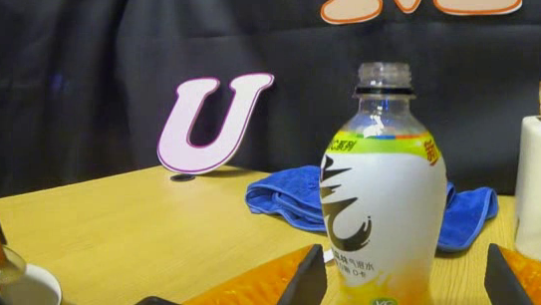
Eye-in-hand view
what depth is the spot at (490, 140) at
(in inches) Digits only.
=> 18.8
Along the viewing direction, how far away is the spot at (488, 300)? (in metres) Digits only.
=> 0.227
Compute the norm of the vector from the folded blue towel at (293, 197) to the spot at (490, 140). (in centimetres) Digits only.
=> 37.5
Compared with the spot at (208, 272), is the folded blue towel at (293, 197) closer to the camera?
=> Nope
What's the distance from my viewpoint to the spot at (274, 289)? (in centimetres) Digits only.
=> 11.8
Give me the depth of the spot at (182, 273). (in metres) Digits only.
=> 0.354
